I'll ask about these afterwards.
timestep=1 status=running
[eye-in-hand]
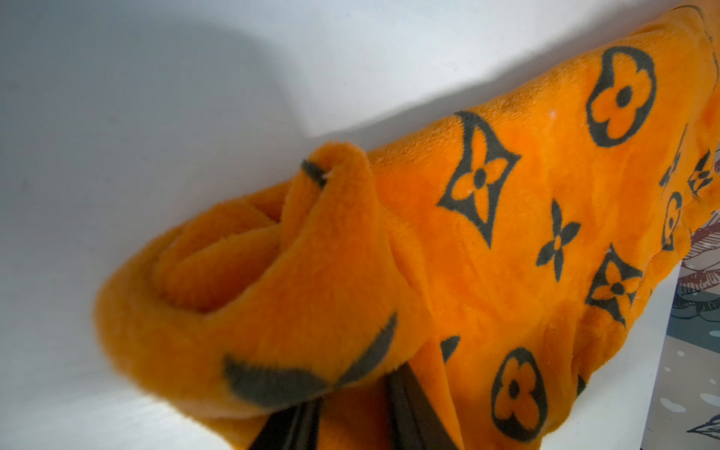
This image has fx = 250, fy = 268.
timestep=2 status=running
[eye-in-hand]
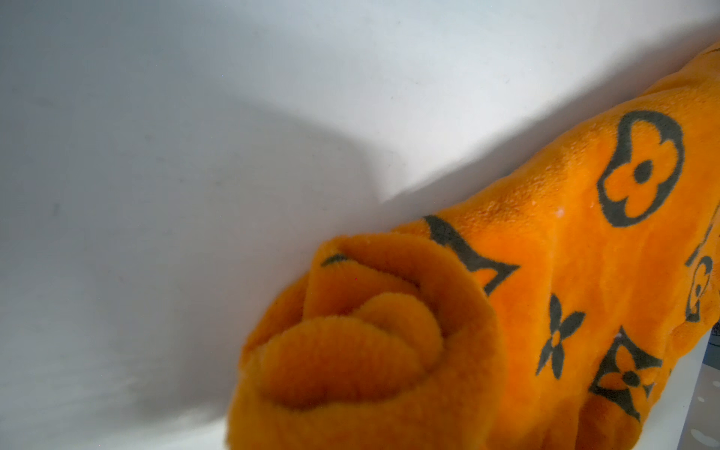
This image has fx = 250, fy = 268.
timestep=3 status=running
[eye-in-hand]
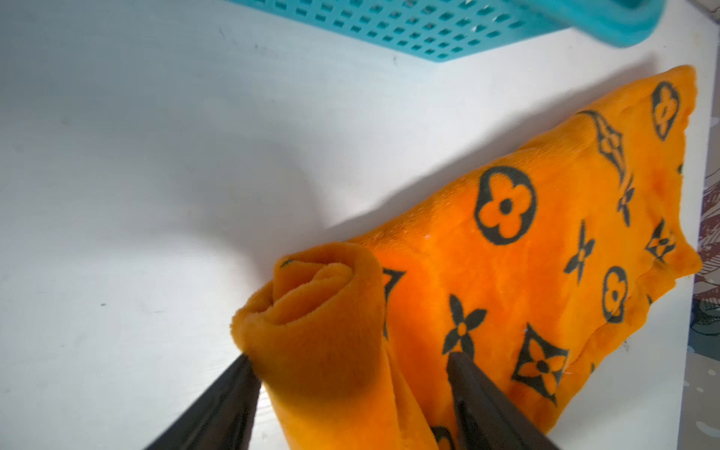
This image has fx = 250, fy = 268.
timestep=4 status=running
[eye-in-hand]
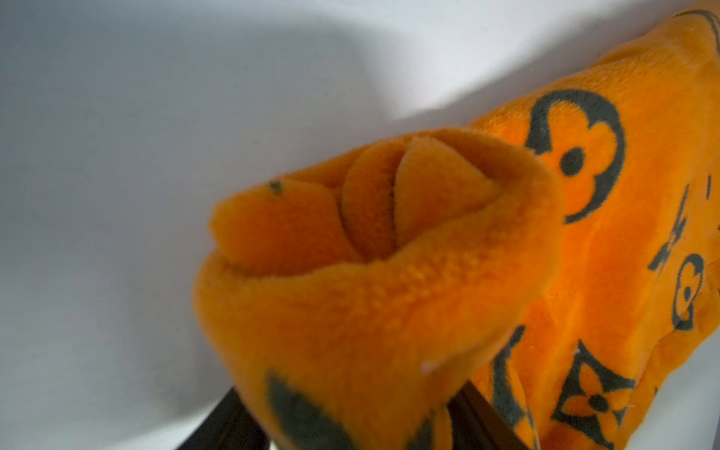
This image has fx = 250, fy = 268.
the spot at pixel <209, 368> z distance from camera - 3.6 inches
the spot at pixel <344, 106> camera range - 3.7 inches
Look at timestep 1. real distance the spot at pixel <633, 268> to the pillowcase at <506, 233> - 6.3 inches
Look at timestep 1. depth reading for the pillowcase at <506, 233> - 5.4 inches
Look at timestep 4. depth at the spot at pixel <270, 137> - 3.4 inches
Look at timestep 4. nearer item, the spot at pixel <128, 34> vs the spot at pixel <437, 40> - the spot at pixel <128, 34>
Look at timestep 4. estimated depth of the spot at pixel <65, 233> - 2.8 inches
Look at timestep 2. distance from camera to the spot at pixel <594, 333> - 6.0 inches
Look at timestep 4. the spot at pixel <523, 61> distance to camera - 4.8 inches
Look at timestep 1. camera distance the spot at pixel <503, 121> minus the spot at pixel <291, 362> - 2.3 inches
